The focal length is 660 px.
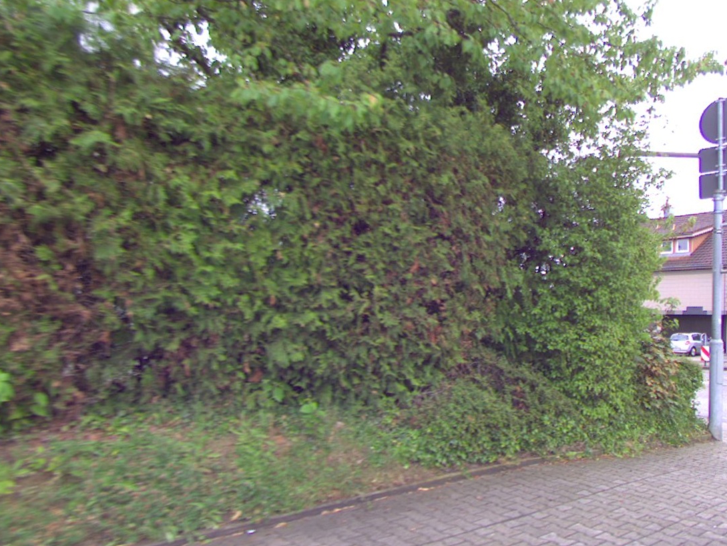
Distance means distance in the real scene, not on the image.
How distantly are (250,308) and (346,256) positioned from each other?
816 mm

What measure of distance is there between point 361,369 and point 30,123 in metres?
2.79

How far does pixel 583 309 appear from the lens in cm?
659

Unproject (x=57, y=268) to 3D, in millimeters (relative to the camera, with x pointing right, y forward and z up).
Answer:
(-1793, 3936, 19)

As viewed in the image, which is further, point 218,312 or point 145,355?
point 145,355

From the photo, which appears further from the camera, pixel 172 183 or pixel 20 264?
pixel 172 183

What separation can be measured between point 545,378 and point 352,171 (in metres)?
3.46

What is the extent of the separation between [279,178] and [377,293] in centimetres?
110

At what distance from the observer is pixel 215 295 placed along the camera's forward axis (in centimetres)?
461

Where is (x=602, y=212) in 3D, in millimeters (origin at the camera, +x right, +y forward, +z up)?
(2456, 6789, 600)

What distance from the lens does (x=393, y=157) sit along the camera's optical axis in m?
5.13

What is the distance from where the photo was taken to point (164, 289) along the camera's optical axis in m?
4.40

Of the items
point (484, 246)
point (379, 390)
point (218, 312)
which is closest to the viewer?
point (218, 312)

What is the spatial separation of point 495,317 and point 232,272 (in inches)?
120

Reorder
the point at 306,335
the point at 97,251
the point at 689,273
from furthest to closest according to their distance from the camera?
the point at 689,273 → the point at 306,335 → the point at 97,251

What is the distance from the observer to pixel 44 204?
4106mm

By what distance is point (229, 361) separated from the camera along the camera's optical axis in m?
4.82

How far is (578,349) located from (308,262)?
3.23 meters

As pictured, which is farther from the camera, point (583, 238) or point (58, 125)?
point (583, 238)

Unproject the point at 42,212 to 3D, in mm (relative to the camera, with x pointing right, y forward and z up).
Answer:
(-1827, 3833, 326)

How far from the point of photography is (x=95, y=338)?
15.6ft

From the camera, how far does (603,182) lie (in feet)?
23.5

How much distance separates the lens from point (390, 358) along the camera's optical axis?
17.3ft
